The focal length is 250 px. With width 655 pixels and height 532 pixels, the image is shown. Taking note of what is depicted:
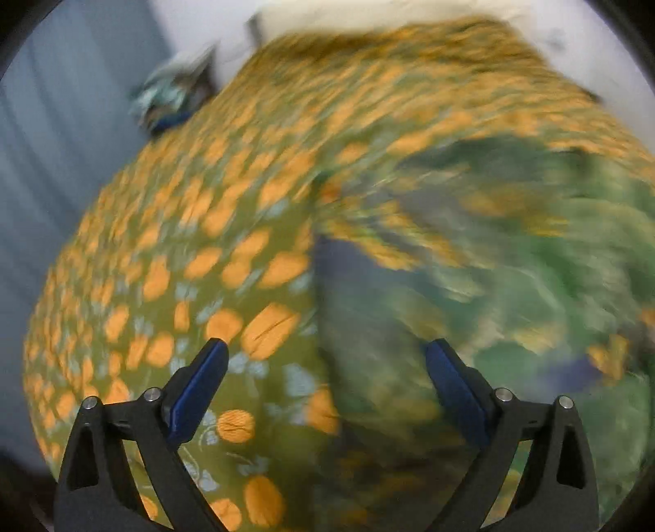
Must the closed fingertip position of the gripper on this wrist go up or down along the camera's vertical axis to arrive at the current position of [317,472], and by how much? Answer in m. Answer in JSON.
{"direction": "down", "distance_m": 0.087}

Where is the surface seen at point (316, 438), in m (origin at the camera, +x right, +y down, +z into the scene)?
(-0.005, 0.103, 0.134)

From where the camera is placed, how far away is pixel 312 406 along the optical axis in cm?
14.7

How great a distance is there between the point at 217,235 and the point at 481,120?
17.94 inches

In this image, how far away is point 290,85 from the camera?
695mm

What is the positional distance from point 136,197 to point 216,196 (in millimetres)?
313

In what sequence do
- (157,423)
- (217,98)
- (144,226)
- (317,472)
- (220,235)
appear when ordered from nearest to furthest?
(157,423)
(317,472)
(220,235)
(144,226)
(217,98)

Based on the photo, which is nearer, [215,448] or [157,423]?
[157,423]

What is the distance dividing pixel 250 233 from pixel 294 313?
114 mm

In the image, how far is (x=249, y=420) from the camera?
150mm

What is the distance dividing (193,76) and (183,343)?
2051 mm

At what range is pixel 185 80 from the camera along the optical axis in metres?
1.231

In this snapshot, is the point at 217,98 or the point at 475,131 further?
the point at 217,98

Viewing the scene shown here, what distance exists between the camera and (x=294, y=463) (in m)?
0.126

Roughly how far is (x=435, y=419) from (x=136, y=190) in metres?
0.714

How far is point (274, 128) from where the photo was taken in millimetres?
432

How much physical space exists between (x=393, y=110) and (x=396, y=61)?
54.9 cm

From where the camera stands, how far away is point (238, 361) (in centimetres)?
17.7

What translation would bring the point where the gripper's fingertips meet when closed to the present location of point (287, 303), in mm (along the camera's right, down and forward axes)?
(-29, -11, 67)

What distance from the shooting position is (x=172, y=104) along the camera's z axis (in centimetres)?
120.7

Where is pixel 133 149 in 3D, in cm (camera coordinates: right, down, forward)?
(-122.5, -79.5, 112.2)

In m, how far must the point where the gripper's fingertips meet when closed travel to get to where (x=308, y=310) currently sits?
0.061

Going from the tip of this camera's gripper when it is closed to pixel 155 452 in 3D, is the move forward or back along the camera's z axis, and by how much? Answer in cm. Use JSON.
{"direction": "back", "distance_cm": 9.0}

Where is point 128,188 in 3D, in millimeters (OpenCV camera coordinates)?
(-543, -236, 515)

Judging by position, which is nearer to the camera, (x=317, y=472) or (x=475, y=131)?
(x=317, y=472)

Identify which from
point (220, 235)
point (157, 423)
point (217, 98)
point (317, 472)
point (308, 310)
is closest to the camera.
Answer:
point (157, 423)

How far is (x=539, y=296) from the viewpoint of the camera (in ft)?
0.425
